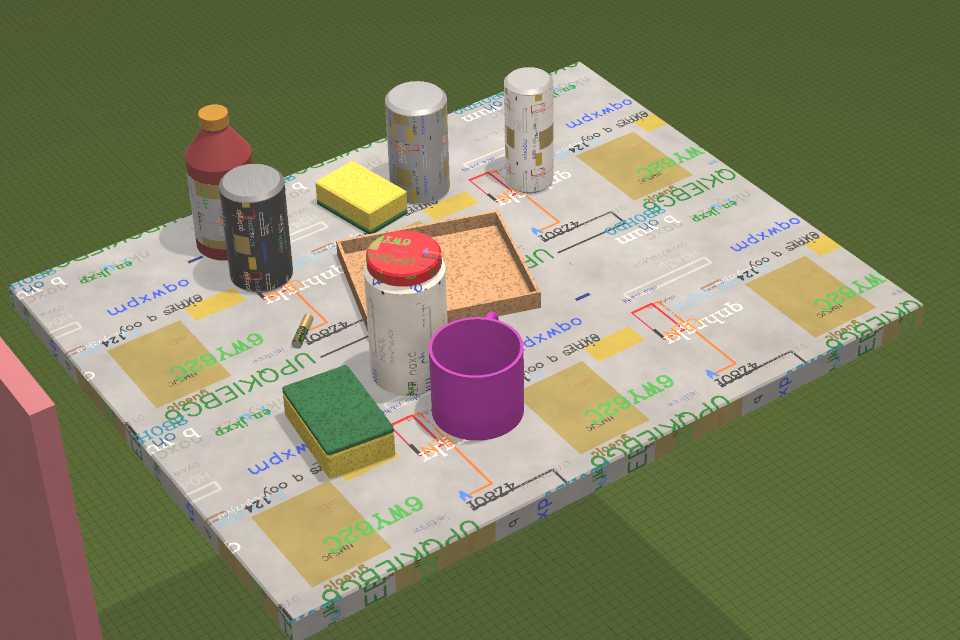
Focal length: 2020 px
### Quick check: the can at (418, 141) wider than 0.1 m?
no

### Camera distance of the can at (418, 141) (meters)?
around 2.15 m

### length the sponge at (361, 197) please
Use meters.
around 0.09 m

